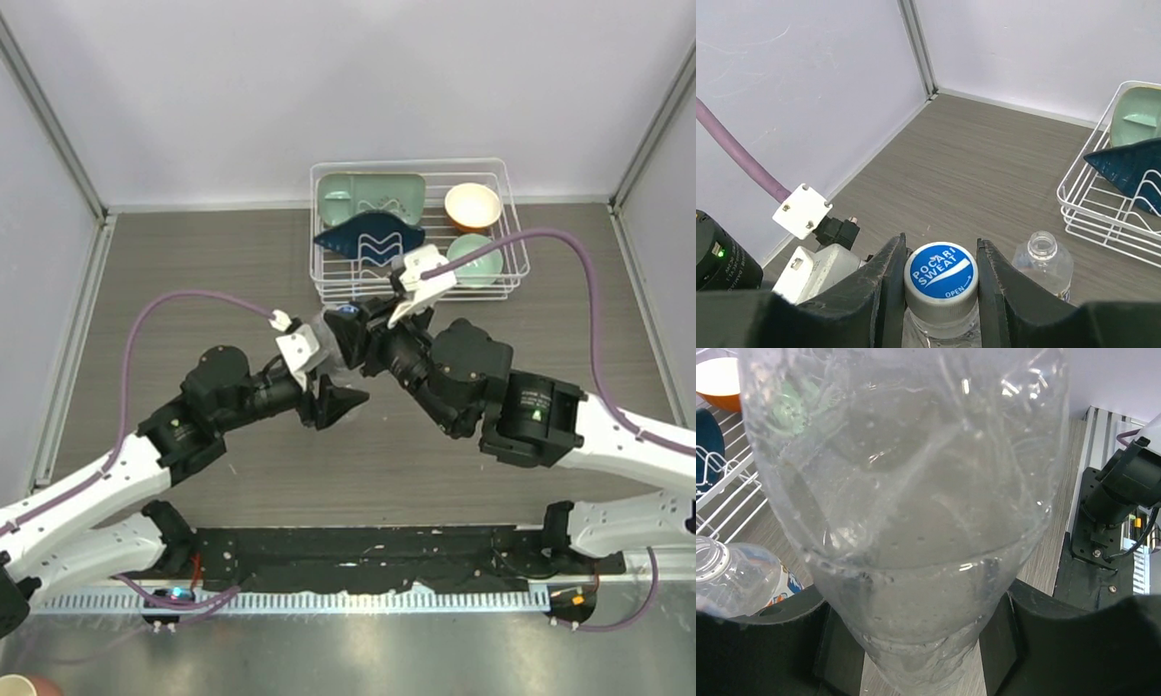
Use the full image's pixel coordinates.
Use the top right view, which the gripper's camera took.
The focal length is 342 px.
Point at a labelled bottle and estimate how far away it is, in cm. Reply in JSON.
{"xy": [1044, 262], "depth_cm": 36.0}
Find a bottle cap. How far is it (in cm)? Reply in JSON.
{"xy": [940, 272], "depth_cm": 12.8}
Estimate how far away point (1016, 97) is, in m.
0.817
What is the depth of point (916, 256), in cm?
13.2
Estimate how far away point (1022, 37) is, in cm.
69.3
